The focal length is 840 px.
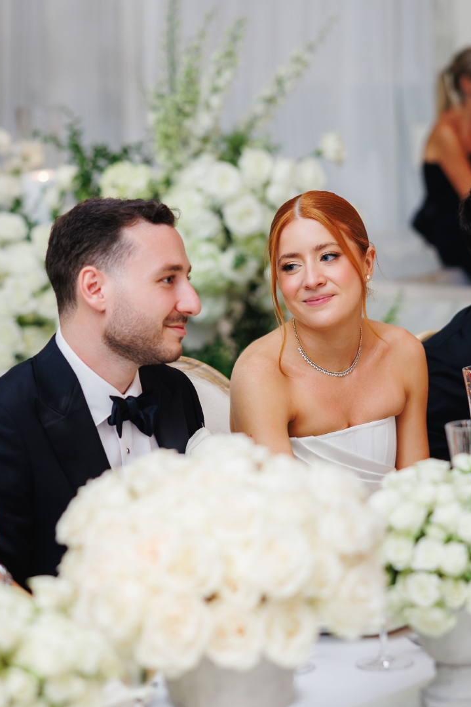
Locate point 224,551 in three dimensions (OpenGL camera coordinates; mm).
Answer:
(-12, -207, -883)

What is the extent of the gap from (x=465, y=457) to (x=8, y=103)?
464cm

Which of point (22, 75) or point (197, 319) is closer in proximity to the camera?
point (197, 319)

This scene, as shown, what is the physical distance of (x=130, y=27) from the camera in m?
5.26

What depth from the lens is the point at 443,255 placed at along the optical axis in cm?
503

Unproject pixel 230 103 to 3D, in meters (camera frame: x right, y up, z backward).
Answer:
(-0.03, 1.54, -5.14)

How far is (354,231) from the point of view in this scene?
2233 millimetres

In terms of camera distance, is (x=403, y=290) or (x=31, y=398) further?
(x=403, y=290)

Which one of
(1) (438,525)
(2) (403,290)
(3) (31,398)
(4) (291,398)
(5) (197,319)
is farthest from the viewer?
(2) (403,290)

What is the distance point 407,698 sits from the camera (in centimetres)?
116

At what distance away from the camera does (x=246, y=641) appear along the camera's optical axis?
87cm

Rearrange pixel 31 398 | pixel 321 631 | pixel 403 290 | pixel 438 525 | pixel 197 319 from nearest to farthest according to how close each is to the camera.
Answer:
pixel 438 525
pixel 321 631
pixel 31 398
pixel 197 319
pixel 403 290

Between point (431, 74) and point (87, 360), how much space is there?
387 cm

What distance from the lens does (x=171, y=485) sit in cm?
96

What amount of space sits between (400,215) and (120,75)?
1974 millimetres

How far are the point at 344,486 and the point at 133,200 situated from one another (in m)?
1.18

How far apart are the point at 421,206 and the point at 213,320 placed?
270cm

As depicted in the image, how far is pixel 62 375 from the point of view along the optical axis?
189 centimetres

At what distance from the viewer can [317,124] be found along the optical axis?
17.0 feet

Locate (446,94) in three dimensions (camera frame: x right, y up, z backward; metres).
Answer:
(1.26, 1.55, -5.03)

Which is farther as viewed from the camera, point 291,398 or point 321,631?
point 291,398

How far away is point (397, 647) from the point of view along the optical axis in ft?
4.32

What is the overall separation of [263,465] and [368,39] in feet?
15.3
